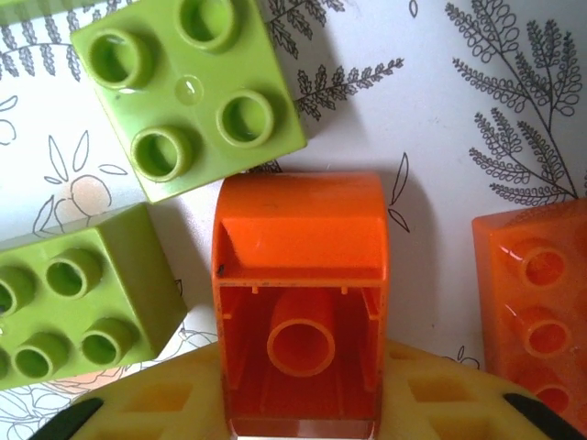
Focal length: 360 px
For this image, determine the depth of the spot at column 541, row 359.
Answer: Estimated at 0.078 m.
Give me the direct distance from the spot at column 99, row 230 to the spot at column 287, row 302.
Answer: 0.040 m
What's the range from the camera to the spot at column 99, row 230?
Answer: The spot at column 99, row 230 sits about 0.069 m away.
